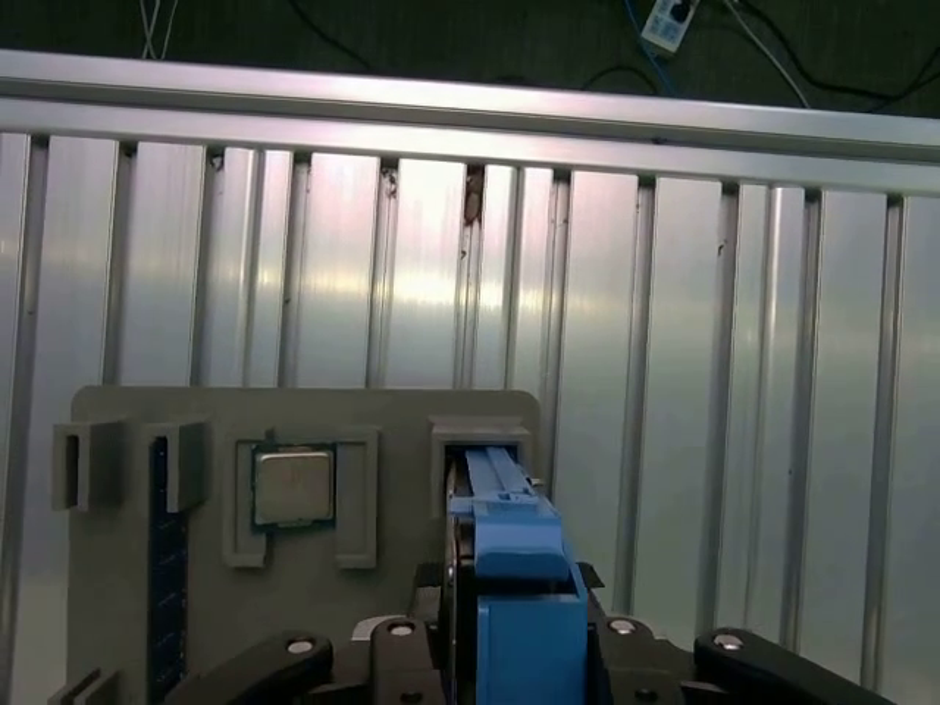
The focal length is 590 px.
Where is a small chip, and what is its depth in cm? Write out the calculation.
Location: (291, 476)
Opposite edges: (293, 447), (293, 526)
Apparent span = 526 - 447 = 79 px
Actual span ≈ 3.4 cm
Depth = focal length * actual span / apparent span = 590 * 3.4 / 79 = 25.4 cm
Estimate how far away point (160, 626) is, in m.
0.24
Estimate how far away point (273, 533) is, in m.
0.25
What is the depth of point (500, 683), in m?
0.11
